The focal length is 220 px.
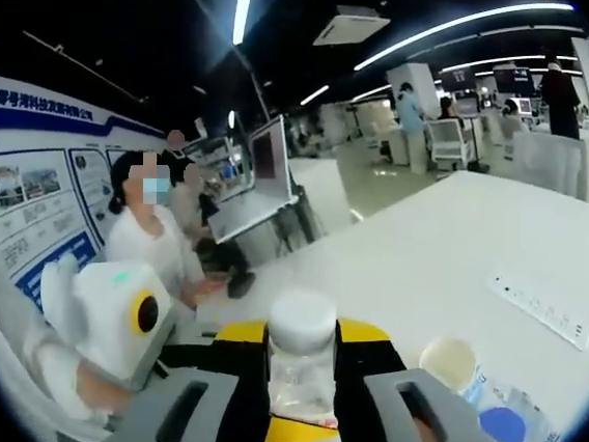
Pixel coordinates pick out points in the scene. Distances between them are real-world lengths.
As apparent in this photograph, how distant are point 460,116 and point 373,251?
2959 mm

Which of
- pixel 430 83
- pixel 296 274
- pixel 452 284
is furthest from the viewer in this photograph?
pixel 430 83

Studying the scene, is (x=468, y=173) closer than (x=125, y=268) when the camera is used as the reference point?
No

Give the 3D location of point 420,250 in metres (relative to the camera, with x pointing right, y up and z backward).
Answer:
(0.300, -0.070, -0.458)

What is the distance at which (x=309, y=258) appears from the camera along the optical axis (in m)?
0.60

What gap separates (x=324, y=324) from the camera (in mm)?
86

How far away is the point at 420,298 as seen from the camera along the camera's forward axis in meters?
0.34

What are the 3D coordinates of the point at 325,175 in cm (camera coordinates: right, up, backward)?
(29.2, 43.2, -205.3)

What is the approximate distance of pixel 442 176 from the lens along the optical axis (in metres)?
2.75

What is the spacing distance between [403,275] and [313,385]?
0.933 feet

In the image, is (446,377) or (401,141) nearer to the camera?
(446,377)

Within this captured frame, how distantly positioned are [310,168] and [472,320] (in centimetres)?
189.9

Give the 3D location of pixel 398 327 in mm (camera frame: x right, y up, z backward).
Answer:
(172, -176, -302)

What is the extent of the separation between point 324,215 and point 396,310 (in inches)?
72.83

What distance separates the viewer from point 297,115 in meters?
4.88

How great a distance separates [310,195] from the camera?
6.816ft

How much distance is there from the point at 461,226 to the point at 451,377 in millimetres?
419

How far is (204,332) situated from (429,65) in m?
5.89

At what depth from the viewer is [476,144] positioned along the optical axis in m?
2.39

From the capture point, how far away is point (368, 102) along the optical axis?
4588 mm

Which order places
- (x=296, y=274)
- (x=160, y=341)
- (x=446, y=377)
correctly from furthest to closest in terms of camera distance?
1. (x=296, y=274)
2. (x=446, y=377)
3. (x=160, y=341)

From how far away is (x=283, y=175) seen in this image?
0.62 meters

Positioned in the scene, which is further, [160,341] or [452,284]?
[452,284]
